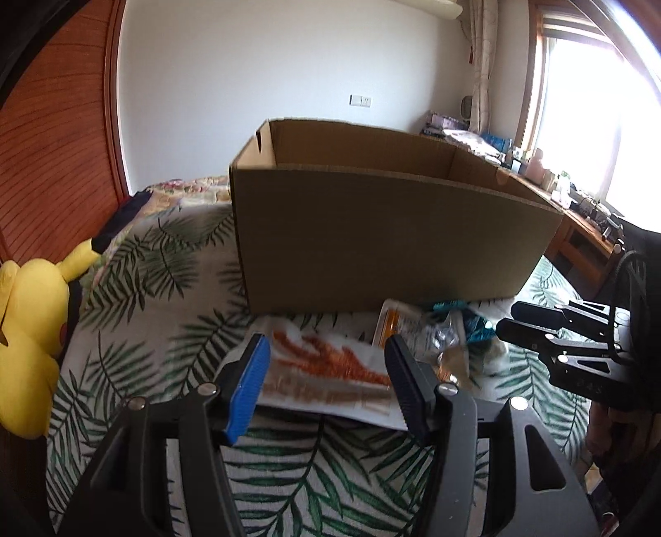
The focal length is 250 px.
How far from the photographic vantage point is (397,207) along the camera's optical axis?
146 millimetres

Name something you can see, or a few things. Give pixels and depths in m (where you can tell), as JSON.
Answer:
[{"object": "yellow plush toy", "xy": [33, 330]}, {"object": "leaf-print bedspread", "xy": [165, 281], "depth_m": 0.216}, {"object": "cardboard box", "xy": [392, 239], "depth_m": 0.163}, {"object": "clear crinkled packet", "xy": [429, 334]}, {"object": "teal foil wrapper", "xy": [475, 322], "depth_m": 0.190}]

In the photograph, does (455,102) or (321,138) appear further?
(455,102)

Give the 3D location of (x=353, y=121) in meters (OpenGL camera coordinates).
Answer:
(0.196, 1.204, -1.741)

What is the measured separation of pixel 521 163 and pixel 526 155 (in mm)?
98

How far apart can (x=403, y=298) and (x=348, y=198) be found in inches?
4.31

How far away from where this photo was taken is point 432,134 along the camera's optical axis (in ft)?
5.686

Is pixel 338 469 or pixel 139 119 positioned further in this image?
pixel 139 119

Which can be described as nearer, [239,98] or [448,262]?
[448,262]

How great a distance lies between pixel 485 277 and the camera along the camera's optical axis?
0.689 feet

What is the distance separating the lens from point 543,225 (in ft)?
0.568

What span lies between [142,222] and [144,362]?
24.2cm

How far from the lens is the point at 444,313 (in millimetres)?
220

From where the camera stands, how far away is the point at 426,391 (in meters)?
0.074

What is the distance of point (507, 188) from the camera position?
9.89 inches

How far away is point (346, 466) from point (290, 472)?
0.033m

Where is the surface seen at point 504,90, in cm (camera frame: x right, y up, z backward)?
(134.5, 140.6, -118.8)

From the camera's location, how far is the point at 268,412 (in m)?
0.141
